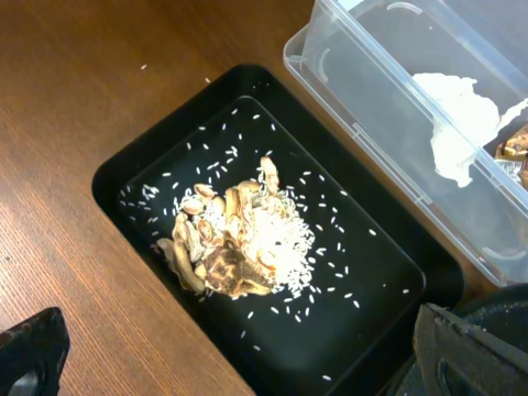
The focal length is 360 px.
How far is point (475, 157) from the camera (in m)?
0.245
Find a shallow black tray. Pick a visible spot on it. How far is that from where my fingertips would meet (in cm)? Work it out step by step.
Where the fingertips would meet: at (240, 325), depth ≈ 9.5 cm
Shallow black tray: at (349, 341), depth ≈ 30.5 cm
Forward = object depth - fingertip depth = 30.5 - 9.5 = 21.0 cm
Right of the fingertips ≈ 9.1 cm
Down from the fingertips ≈ 8.9 cm
Total distance = sqrt(forward^2 + right^2 + down^2) = sqrt(21.0^2 + 9.1^2 + 8.9^2) = 24.6 cm
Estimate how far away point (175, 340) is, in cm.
29.7
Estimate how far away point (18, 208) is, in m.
0.317
